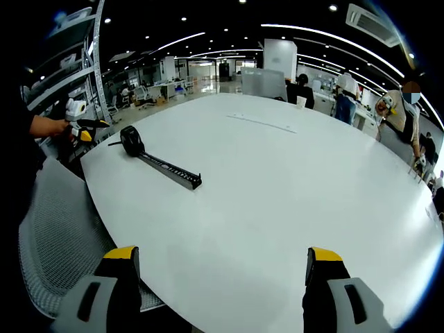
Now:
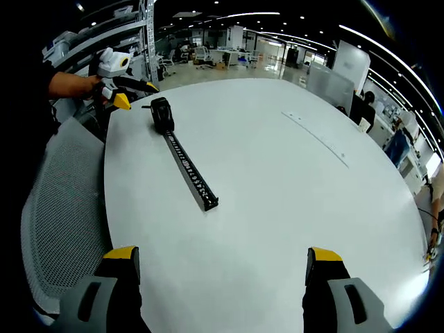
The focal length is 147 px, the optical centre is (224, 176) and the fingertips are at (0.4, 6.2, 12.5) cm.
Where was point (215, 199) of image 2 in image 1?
[197, 177]
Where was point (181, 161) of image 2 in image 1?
[160, 166]
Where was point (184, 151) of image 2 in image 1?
[160, 159]
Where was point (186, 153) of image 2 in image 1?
[162, 160]
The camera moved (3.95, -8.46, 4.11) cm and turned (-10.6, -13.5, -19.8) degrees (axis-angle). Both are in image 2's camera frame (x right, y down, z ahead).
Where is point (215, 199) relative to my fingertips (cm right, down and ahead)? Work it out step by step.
In image 1: (197, 177)
Lens distortion: small
Without the rotation = (197, 177) rotated by (10.6, 13.5, 19.8) degrees = (237, 147)
Disparity in y = 147 - 199 = -52 px
Pixels from centre = 147 - 176 = -29 px
Depth = (focal length * move down - pixels from centre * move ahead) / disparity = (147 * (-8.46) - (-29) * 4.11) / (-52) = (-1243.62 - (-119.19)) / (-52) = -1124.43 / (-52) = 21.6 cm
Right of the camera = (x - centre x) * depth / focal length = (215 - 224) * 21.6 / 147 = -1.3 cm
Down from the camera = (y - centre y) * depth / focal length = (199 - 176) * 21.6 / 147 = 3.4 cm
Offset = (right, down, depth) - fingertips = (-1.3, 3.4, 21.6) - (0.4, 6.2, 12.5) = (-1.7, -2.8, 9.1) cm
If I closed now, would that point be between the fingertips? no
